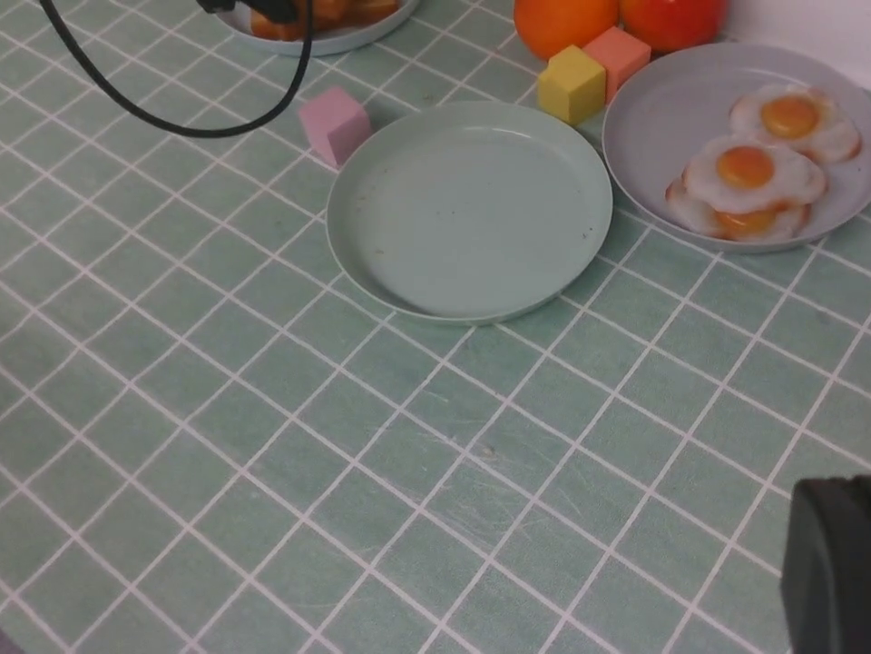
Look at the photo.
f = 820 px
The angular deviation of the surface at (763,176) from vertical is 80 deg.
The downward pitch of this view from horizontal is 55 deg.
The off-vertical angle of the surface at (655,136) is 84 deg.
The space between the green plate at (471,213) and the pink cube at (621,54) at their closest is 1.6 inches.
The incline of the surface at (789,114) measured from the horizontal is 2 deg.
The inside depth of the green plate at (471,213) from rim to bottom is 0.5 inches.
